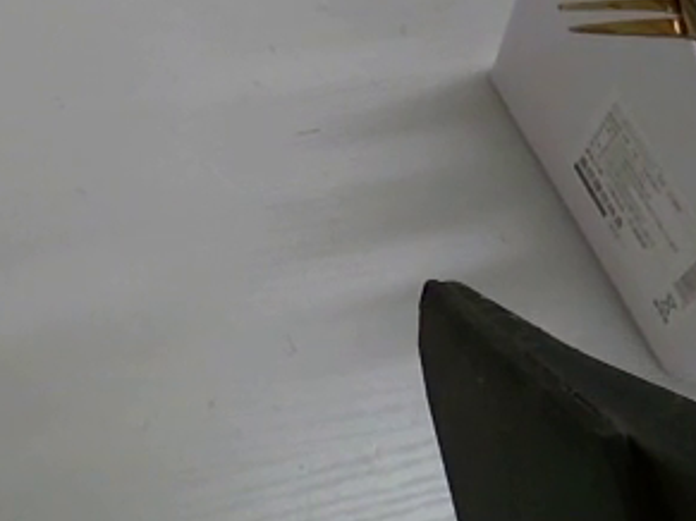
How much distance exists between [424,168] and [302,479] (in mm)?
127

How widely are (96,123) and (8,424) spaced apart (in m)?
0.122

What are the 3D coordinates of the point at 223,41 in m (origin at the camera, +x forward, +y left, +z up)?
(0.376, 0.051, 0.089)

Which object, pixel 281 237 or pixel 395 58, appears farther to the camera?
pixel 395 58

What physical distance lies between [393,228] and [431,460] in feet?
0.276

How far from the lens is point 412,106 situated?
372mm

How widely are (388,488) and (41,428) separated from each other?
110 millimetres

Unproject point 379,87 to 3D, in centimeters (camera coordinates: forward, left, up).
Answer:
(37.5, -1.2, 6.9)

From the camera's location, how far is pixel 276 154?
0.353 m

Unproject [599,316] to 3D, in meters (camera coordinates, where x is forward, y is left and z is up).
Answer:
(0.339, -0.084, -0.019)

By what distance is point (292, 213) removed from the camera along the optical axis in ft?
1.120

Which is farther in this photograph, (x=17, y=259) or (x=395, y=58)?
(x=395, y=58)

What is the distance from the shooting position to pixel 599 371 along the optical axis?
107 mm

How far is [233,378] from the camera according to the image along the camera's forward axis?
0.309 metres

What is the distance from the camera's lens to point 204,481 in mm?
292

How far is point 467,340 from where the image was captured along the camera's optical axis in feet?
0.419

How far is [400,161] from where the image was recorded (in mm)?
359

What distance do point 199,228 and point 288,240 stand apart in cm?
3.2

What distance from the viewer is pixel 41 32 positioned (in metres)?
0.367
